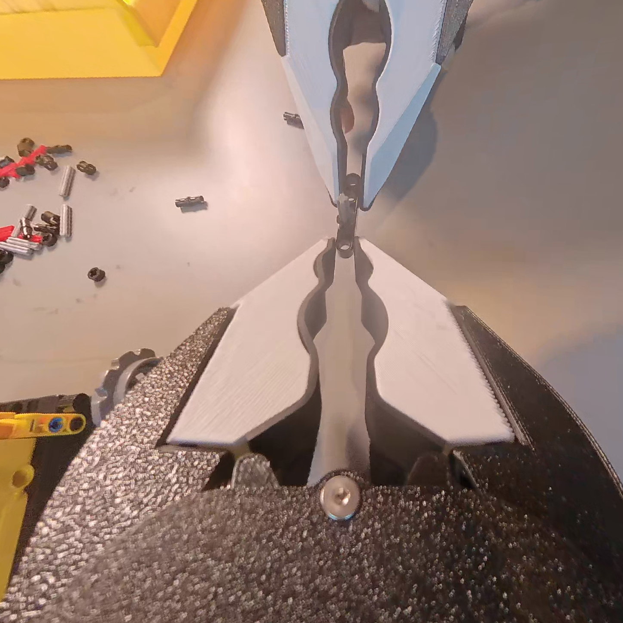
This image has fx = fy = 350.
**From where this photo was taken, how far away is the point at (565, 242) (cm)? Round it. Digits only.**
15

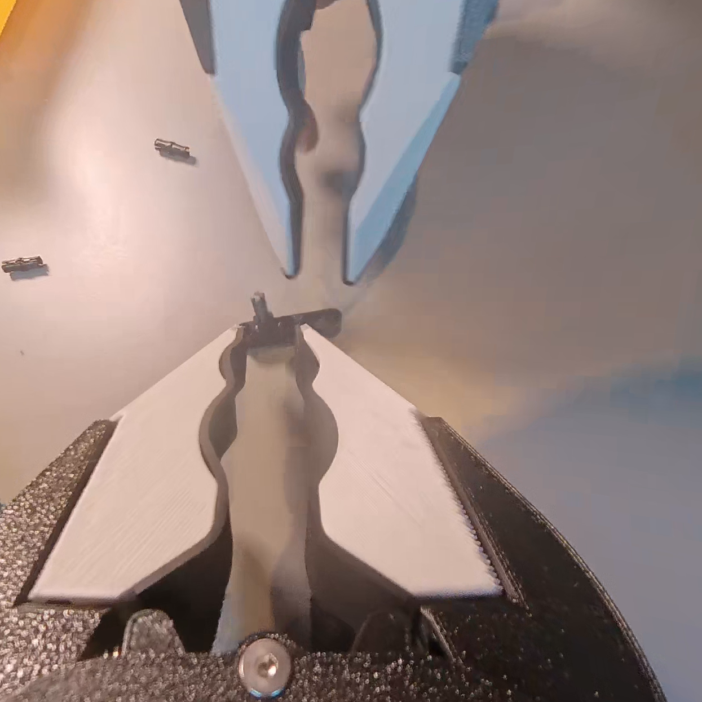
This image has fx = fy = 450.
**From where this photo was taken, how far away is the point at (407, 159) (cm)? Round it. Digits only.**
14

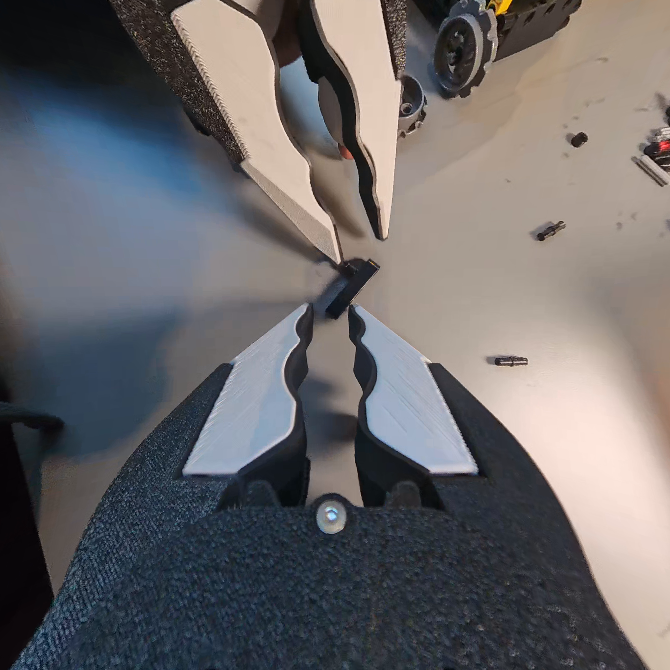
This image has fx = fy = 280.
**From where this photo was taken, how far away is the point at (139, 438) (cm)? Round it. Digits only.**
15

